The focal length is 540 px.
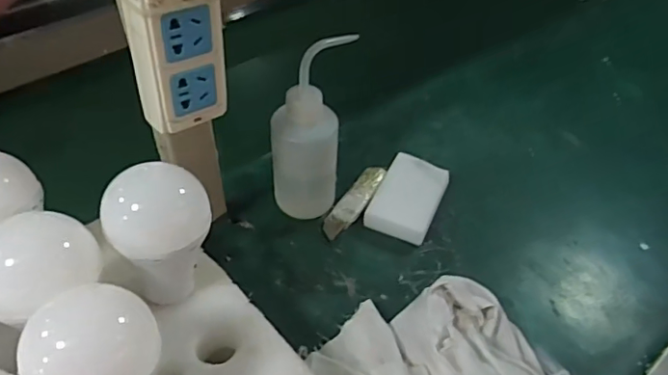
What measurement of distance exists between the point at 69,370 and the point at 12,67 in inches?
20.82

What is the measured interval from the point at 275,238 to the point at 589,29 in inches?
25.75

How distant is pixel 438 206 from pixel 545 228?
0.394 feet

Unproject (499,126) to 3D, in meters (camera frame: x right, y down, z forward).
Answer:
(0.215, -0.078, 0.688)

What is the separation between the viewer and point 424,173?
1.863 feet

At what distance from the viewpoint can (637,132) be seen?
687 millimetres

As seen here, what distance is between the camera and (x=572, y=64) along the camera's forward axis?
79.8cm

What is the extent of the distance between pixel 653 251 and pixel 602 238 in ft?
0.16

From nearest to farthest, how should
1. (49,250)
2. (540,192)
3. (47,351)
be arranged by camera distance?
(47,351) → (49,250) → (540,192)

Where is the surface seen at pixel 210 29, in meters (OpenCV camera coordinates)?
(-0.080, -0.103, 0.357)

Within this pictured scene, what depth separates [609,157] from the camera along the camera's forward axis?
2.099 feet

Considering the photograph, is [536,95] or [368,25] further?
[368,25]

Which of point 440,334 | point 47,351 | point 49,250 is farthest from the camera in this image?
point 440,334

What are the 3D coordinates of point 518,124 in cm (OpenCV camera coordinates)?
(24.1, -8.2, 69.4)

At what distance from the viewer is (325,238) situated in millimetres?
527

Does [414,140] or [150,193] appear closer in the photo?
[150,193]

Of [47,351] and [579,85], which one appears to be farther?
[579,85]

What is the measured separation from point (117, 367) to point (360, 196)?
32.3cm

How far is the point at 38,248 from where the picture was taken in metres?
0.31

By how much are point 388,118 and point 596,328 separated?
0.35m

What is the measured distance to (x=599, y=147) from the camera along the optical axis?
65.9cm

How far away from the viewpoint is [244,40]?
3.480 feet

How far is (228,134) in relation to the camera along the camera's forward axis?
1.11 m
